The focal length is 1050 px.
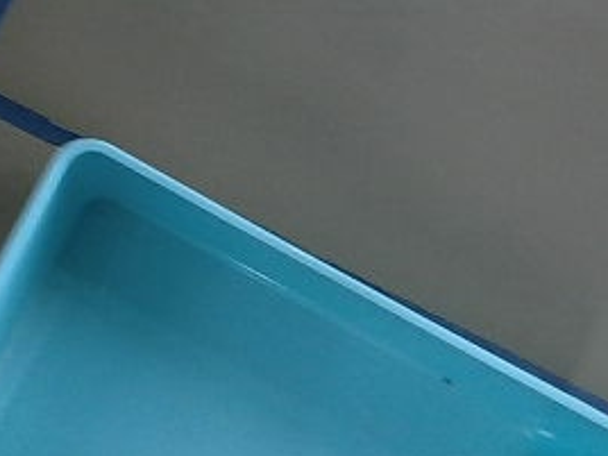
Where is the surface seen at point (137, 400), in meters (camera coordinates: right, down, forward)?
(-0.072, 0.074, 0.459)

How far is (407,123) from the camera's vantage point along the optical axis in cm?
48.8

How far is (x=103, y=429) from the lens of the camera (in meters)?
0.456

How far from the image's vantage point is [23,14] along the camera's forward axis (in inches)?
18.07

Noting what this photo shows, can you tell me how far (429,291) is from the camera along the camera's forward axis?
0.487 metres

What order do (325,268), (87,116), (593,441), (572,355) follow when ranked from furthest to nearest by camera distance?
(572,355) > (87,116) > (593,441) > (325,268)

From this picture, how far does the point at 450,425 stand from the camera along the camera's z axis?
18.98 inches

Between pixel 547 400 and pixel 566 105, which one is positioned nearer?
pixel 547 400

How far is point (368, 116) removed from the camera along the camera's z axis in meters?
0.485

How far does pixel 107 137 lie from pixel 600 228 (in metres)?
0.227

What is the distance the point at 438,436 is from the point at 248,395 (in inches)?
3.33

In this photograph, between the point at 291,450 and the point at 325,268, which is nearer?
the point at 325,268

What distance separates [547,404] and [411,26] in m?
0.181

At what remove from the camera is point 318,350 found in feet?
1.551

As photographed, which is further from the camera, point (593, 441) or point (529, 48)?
point (529, 48)

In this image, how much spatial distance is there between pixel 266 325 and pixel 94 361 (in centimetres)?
7.7

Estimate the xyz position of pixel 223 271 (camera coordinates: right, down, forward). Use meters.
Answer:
(-0.036, 0.019, 0.467)

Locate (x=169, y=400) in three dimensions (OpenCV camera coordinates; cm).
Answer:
(-5.9, 7.4, 46.1)

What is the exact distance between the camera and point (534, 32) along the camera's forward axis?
500mm

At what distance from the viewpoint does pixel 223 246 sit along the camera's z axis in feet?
1.475

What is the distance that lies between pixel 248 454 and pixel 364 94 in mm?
167

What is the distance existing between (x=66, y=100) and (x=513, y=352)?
22.8 centimetres

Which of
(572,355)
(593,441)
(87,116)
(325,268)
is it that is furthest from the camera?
(572,355)
